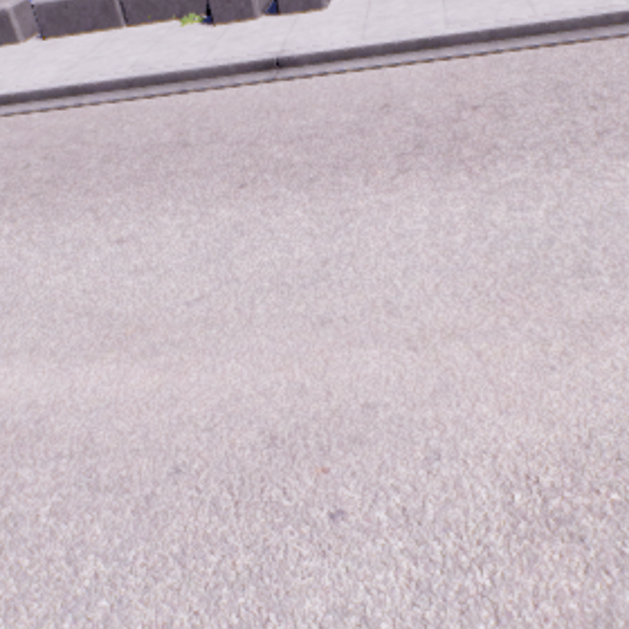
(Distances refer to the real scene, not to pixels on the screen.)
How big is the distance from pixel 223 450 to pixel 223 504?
0.47m

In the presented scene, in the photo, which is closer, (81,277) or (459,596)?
(459,596)

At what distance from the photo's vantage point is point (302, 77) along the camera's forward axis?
11.3 meters

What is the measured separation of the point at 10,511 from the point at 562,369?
3.87 metres

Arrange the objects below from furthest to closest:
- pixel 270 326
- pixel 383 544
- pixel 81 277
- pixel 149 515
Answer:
pixel 81 277
pixel 270 326
pixel 149 515
pixel 383 544

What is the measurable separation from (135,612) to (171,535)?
505mm

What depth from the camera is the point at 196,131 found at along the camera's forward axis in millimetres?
10150

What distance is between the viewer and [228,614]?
12.9ft

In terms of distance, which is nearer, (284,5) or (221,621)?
(221,621)

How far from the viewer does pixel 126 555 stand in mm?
4345

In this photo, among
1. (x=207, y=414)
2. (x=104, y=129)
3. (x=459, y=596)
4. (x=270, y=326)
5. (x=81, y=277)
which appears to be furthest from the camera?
(x=104, y=129)

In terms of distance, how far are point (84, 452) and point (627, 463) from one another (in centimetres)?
360

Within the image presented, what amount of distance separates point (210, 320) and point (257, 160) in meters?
3.35

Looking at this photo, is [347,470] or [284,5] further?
[284,5]

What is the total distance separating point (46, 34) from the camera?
15637 millimetres

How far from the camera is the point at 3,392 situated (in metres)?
5.87

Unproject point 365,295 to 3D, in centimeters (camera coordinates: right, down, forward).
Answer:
(43, -17, 616)

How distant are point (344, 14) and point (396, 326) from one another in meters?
9.39

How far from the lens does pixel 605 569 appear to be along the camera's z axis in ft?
12.4

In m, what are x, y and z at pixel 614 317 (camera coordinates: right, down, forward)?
(2.24, 0.02, 5.39)

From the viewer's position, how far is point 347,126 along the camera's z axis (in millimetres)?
9364

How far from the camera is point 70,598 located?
4.17m

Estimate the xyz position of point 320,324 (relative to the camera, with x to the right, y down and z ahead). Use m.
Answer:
(0.05, 0.08, 5.92)
